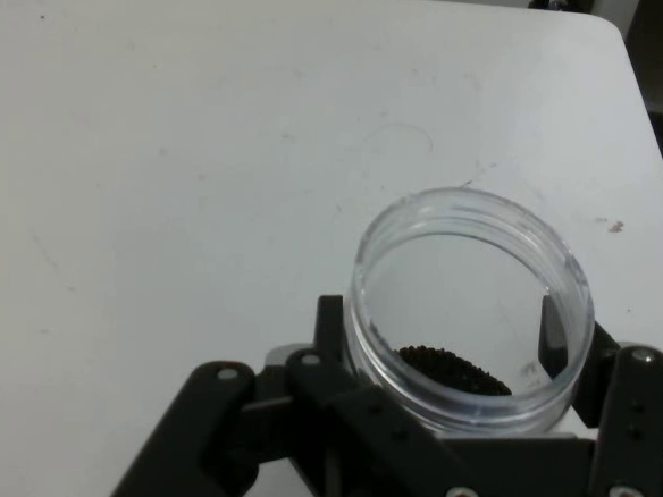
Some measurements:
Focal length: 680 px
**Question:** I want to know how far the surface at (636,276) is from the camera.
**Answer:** About 40.7 cm.

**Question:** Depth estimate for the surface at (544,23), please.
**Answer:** It's about 61.4 cm away.

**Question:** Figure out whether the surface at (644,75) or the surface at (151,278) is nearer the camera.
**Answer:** The surface at (151,278), I think.

